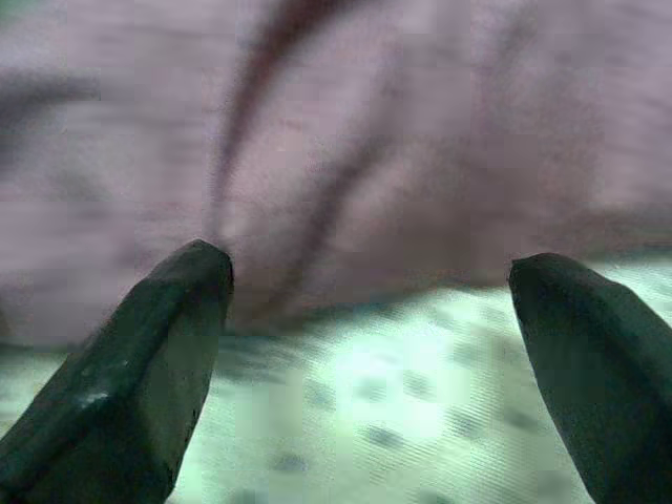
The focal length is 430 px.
distance camera point (x=201, y=330)
Round it. -> 8 cm
If you measured straight from point (x=201, y=330) to point (x=332, y=43) with a ruler, what would you get? Round it. -> 7 cm
From this vantage point, how far off is point (x=478, y=17)? Round it. -> 10 cm
depth from camera for point (x=298, y=209)
Round it. -> 10 cm
is the camera less than 4 cm away from point (x=332, y=43)
Return a boolean. -> false
